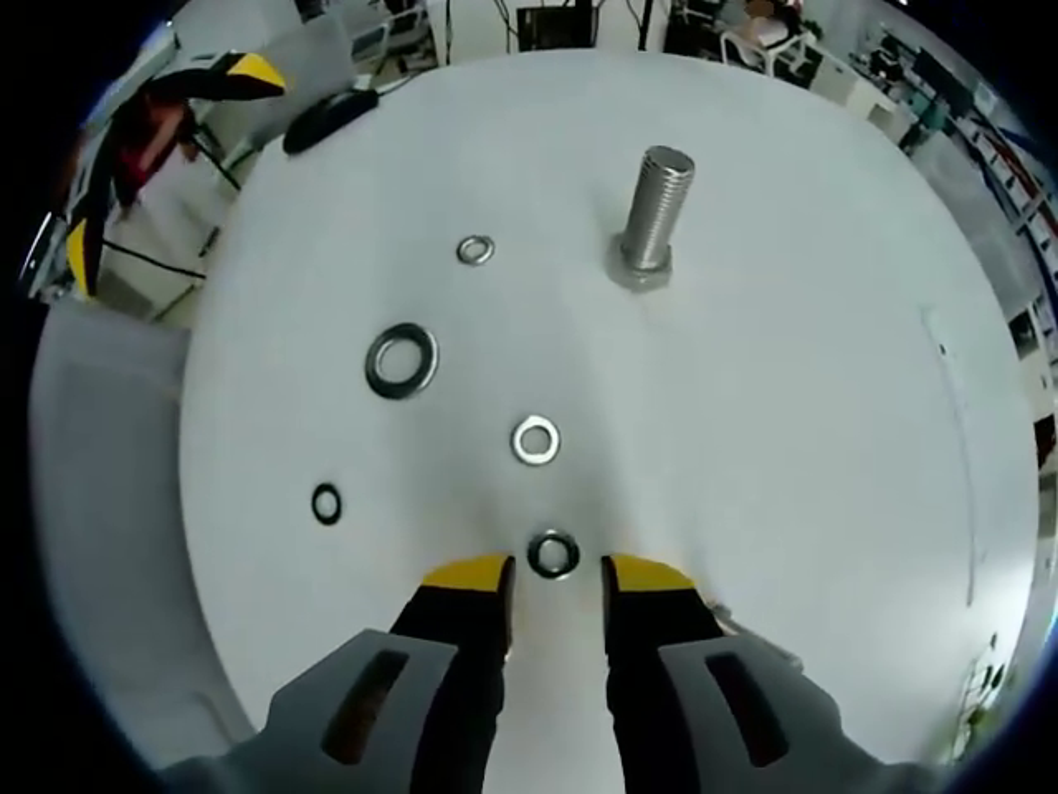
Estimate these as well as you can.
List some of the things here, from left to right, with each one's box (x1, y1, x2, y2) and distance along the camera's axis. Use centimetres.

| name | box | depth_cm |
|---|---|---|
| black rubber ring | [365, 323, 440, 400] | 14.6 |
| metal washer | [456, 235, 496, 266] | 16.2 |
| metal washer | [511, 415, 560, 466] | 13.7 |

